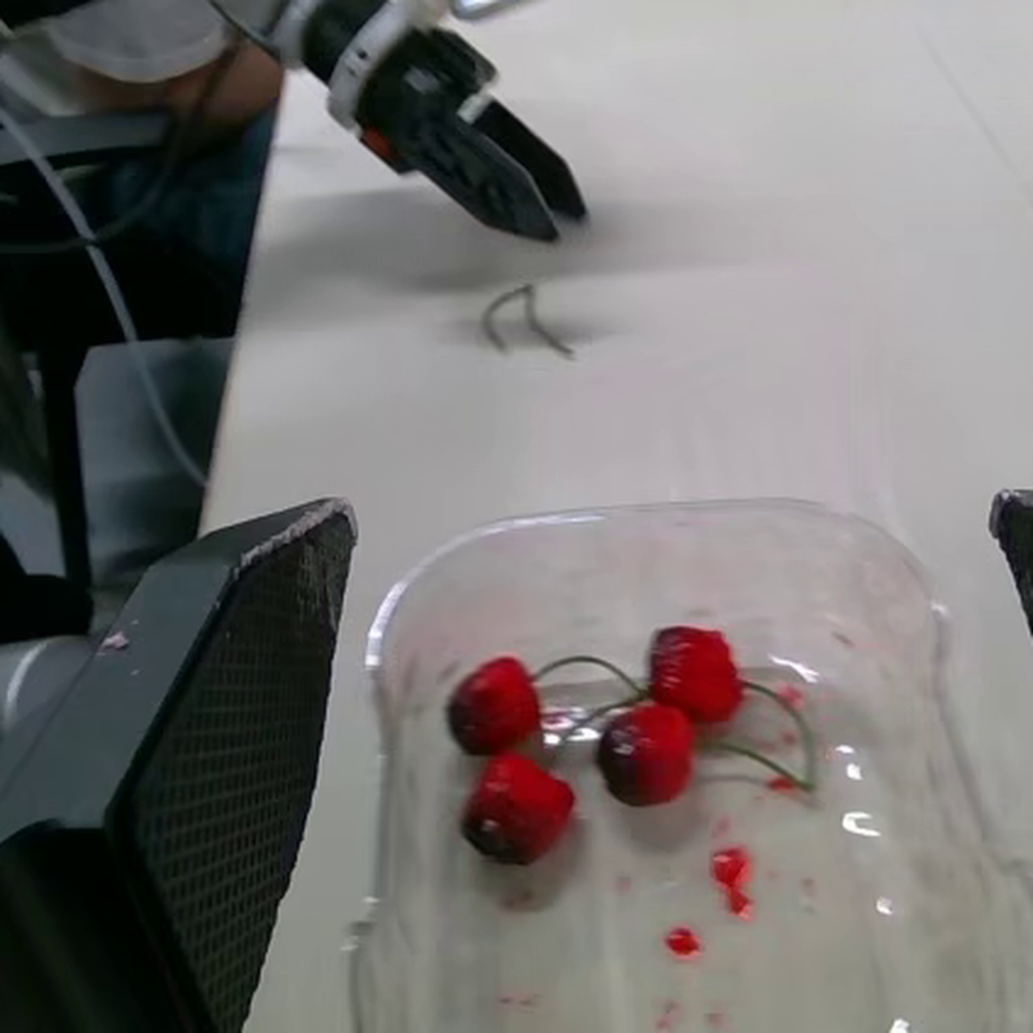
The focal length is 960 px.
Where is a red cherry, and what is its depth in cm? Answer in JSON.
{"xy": [520, 807], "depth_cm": 26.8}
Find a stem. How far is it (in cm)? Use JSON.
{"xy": [568, 661], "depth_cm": 32.1}
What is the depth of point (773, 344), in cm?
41.8
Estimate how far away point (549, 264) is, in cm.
45.7
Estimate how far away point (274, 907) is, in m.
0.07
